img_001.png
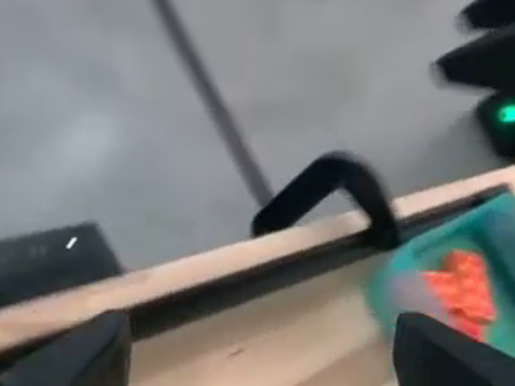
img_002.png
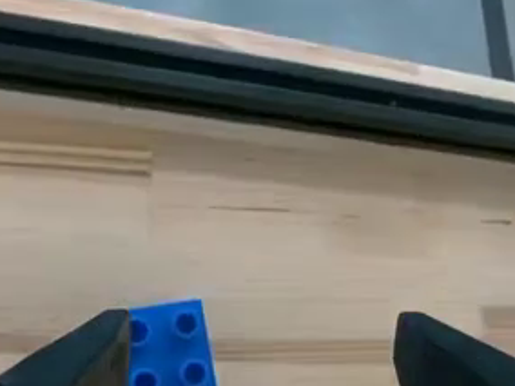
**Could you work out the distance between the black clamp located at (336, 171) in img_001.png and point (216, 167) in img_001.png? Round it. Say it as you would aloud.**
four feet

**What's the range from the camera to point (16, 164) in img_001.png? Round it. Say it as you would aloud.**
four feet

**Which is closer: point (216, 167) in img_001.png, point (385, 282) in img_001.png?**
point (385, 282) in img_001.png

